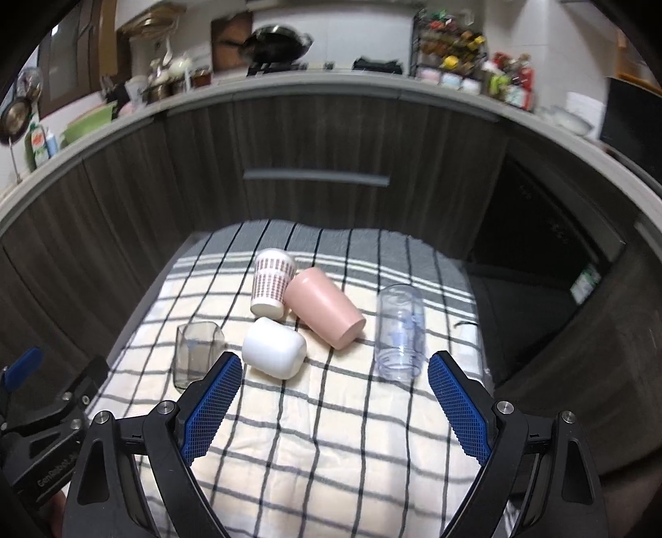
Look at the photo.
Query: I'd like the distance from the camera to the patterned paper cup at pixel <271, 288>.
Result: 36.2cm
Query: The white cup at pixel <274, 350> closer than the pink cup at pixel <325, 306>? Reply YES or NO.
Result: YES
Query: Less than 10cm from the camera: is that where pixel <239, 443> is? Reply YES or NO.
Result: NO
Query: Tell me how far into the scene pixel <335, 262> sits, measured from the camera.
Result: 47.8cm
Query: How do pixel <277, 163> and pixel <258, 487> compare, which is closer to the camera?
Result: pixel <258, 487>
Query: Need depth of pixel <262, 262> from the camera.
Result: 38.4cm
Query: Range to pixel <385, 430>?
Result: 27.2cm
